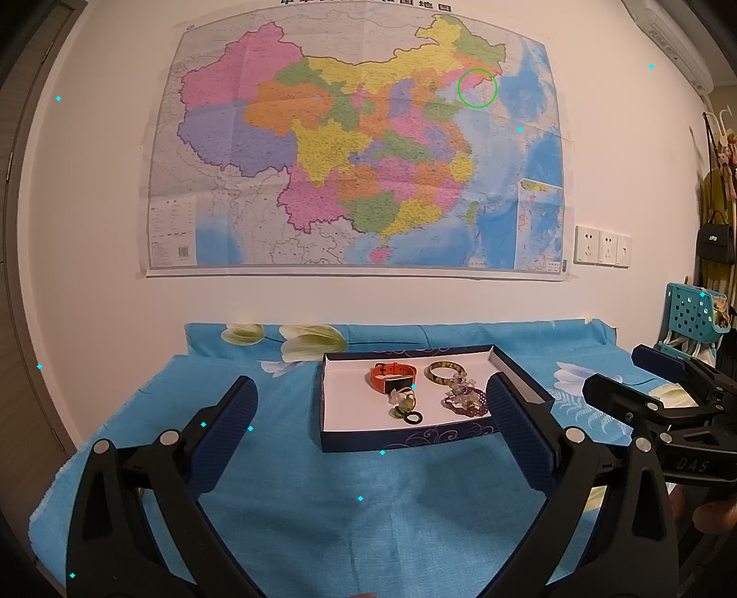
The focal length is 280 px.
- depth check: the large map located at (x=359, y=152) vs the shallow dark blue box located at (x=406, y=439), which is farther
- the large map
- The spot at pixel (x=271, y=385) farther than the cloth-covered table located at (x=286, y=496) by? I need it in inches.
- 7.1 inches
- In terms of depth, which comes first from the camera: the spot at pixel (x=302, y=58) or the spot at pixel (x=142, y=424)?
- the spot at pixel (x=142, y=424)
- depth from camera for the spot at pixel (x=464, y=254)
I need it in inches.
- 20.0 inches
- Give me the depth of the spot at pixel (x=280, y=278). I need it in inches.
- 19.5 inches
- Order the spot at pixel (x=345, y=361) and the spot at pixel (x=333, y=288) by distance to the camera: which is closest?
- the spot at pixel (x=345, y=361)
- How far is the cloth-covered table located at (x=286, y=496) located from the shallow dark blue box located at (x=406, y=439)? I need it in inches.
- 5.4 inches
